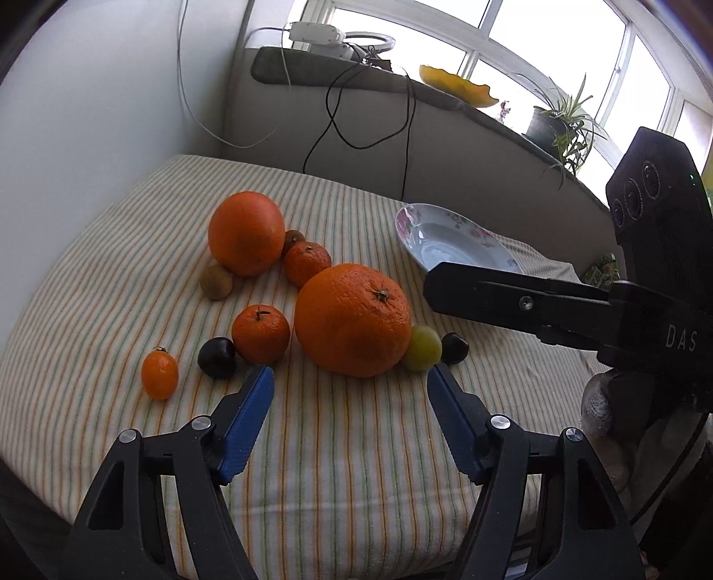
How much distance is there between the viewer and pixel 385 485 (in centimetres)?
13.1

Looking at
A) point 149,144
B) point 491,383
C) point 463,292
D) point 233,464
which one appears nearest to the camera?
point 233,464

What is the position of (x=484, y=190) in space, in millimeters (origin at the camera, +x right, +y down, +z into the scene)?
(318, -253, 566)

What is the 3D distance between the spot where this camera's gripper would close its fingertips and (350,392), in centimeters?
4.6

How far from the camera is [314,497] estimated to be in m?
0.117

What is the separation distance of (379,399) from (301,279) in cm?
10.7

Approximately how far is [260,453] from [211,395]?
4.5 centimetres

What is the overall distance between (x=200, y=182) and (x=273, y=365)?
264 millimetres

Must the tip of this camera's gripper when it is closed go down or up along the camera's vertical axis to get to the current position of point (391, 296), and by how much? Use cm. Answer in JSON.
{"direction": "up", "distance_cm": 3.5}

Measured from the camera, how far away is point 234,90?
406 mm

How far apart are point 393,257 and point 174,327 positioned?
220mm

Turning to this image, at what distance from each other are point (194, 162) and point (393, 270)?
32.2 centimetres

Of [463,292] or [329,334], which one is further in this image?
[329,334]

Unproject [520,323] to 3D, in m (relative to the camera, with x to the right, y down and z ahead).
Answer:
(0.053, 0.008, 0.075)

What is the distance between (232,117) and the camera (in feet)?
1.462

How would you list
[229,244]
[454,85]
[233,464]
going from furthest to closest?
[454,85] > [229,244] > [233,464]

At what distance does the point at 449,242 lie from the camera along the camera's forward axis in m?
0.334

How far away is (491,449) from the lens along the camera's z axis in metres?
0.062

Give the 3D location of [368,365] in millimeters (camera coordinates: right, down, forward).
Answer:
(10, 39, 154)

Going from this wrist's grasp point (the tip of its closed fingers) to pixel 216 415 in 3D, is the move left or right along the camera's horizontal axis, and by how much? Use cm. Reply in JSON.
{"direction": "left", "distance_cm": 4.4}

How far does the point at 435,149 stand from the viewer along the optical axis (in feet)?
1.661

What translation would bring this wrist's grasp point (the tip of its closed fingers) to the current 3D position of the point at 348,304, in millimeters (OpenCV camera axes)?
(-1, -31, 18)

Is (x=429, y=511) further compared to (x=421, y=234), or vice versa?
(x=421, y=234)

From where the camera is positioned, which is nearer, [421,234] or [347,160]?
[421,234]

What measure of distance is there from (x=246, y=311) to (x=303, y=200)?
200mm

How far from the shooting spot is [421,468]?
5.63 inches

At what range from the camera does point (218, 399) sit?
0.140 m
